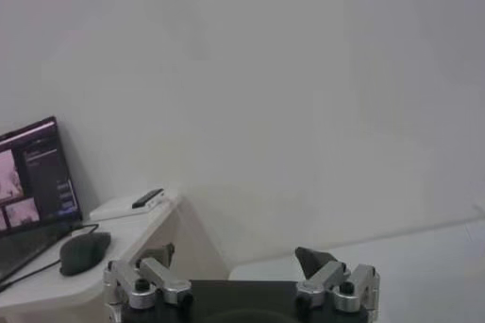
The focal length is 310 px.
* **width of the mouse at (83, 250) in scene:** 7 centimetres
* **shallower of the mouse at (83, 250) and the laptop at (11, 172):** the mouse
